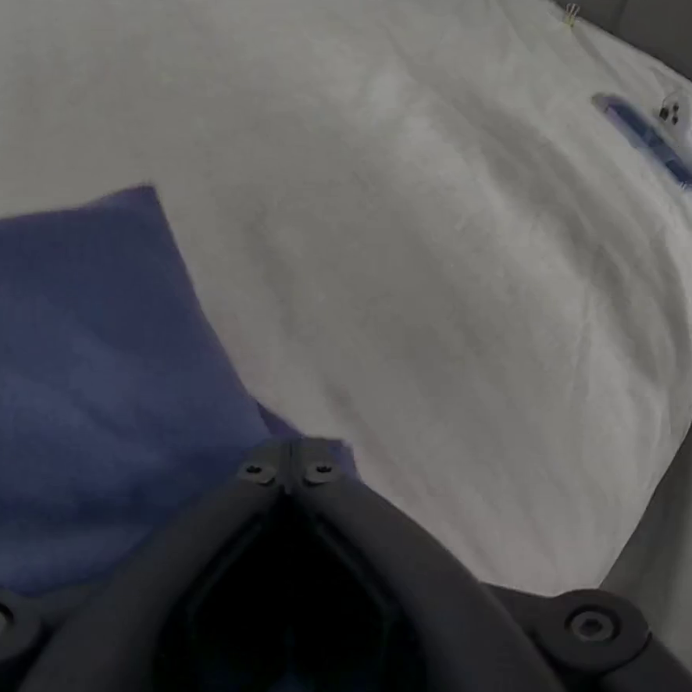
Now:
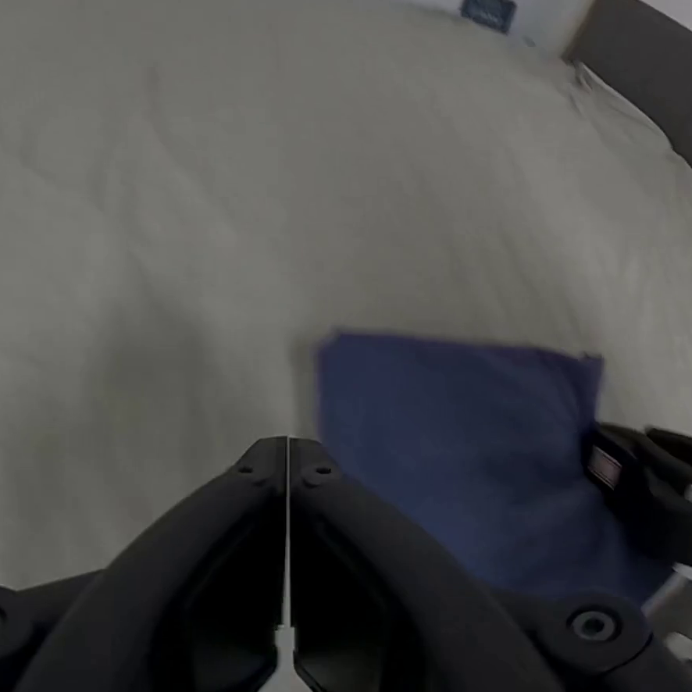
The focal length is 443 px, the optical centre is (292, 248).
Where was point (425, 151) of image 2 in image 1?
[30, 40]
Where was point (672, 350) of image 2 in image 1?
[476, 169]
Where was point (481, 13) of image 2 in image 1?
out of view
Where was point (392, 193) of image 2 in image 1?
out of view
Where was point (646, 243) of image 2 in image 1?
[420, 49]
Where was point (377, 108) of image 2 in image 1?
out of view
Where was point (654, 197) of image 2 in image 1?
[442, 7]
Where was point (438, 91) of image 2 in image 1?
out of view
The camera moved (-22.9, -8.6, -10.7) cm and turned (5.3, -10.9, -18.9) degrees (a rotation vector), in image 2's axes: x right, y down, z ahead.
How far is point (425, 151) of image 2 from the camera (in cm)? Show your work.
In image 1: (30, 40)
Lens distortion: too large to triangulate
Depth by eye ≈ 44.4 cm
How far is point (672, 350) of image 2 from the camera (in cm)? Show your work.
In image 1: (476, 169)
Lens distortion: too large to triangulate
Depth by eye ≈ 34.5 cm
